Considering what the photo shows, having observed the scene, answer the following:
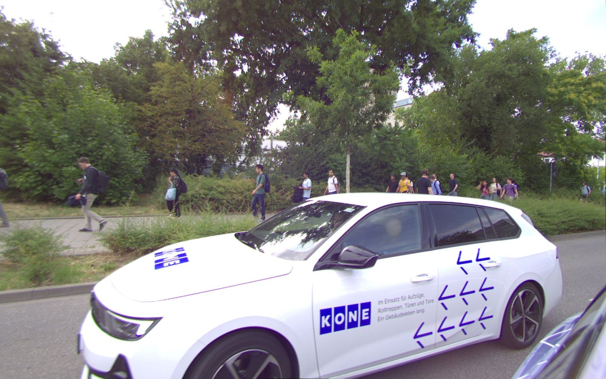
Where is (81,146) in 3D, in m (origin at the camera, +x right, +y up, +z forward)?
(-8.31, 1.46, 11.96)

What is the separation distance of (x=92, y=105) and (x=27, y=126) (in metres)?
2.14

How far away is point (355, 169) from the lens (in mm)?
15003

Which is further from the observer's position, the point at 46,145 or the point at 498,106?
the point at 498,106

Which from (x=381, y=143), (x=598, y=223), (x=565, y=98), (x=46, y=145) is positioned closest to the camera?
(x=598, y=223)

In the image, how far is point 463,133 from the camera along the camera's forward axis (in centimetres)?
2363

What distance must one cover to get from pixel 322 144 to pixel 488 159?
15668 millimetres

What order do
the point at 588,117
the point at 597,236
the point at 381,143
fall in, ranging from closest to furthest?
the point at 597,236 → the point at 381,143 → the point at 588,117

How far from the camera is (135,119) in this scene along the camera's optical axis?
22486 millimetres

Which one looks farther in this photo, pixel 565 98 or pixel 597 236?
pixel 565 98

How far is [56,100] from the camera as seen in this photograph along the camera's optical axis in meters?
12.2

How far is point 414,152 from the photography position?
1810 centimetres

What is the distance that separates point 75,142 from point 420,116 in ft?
146

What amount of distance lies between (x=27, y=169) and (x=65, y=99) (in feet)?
10.8

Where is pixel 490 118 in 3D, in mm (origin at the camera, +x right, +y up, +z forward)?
(13294, 4494, 21798)

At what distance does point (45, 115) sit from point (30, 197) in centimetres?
334

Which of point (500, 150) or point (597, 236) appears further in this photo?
point (500, 150)

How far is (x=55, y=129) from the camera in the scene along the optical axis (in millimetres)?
11040

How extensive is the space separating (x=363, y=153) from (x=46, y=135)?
12940 mm

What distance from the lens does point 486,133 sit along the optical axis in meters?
22.3

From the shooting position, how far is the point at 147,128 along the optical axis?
23162 mm

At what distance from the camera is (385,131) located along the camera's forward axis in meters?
14.4

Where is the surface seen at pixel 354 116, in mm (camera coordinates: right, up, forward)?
(1217, 1480, 6894)
